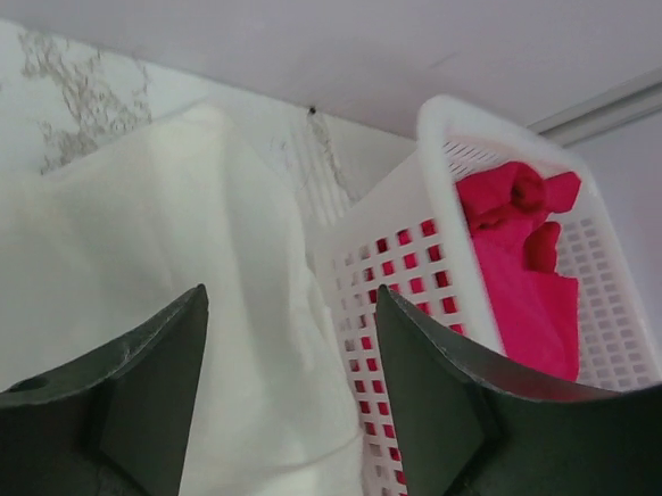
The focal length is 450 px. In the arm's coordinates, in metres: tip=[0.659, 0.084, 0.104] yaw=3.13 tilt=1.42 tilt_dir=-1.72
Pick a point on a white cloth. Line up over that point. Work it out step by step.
White cloth: pixel (54, 263)
Spot straight below the gripper: (193, 338)
Gap right in the image ≈ -0.061 m
Gap up in the image ≈ 0.015 m
Image right, in the arm's axes = (cos(yaw), sin(yaw)) = (cos(3.13), sin(3.13)) = (-1.000, 0.012)
Image up, in the arm's axes = (-sin(yaw), cos(yaw)) = (-0.012, -1.000)
Move = gap right × image right + gap up × image up = -0.061 × (-1.000, 0.012) + 0.015 × (-0.012, -1.000) = (0.061, -0.016) m
Goal = tip + move = (0.659, 0.084) + (0.061, -0.016) = (0.720, 0.068) m
Distance to move = √(0.061² + (-0.016)²) = 0.063 m
Already lined up (within 0.02 m)? 0.063 ≥ 0.02, so no
